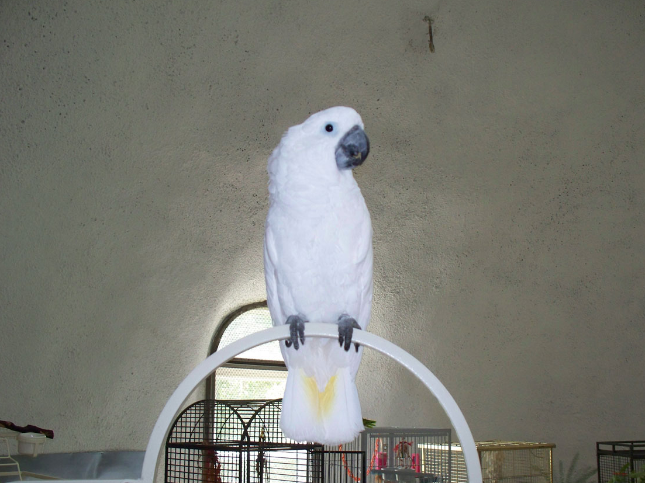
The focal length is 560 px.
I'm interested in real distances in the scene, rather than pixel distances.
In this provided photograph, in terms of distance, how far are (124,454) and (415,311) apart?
7.94 feet

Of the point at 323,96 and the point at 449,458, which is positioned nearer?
the point at 449,458

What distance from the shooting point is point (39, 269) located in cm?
362

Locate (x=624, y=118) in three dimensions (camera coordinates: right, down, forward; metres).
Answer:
(2.44, -1.00, 4.54)

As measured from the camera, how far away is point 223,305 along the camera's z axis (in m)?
4.34

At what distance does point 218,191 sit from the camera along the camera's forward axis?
413 centimetres

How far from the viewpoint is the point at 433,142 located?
445 centimetres

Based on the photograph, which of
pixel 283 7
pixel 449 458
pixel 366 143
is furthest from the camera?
pixel 283 7

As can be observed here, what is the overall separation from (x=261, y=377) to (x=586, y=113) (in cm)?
337

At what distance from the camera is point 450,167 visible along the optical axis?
4.51 meters

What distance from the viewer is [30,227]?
3.57 m

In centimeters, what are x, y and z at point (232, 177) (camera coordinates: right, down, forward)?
(-67, -47, 415)

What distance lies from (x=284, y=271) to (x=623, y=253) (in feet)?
12.9

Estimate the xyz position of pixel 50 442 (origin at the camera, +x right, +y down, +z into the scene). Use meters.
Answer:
(-1.74, 1.29, 3.56)

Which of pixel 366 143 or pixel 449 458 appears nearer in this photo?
pixel 366 143

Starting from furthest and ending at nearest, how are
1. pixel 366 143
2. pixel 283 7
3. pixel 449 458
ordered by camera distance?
1. pixel 283 7
2. pixel 449 458
3. pixel 366 143

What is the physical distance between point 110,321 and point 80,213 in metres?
0.77

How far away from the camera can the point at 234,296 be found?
4.38m

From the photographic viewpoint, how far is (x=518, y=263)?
4.62m

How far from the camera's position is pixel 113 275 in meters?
3.87

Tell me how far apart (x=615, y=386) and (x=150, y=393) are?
371cm

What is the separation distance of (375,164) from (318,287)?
2890 millimetres

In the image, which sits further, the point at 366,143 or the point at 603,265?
the point at 603,265
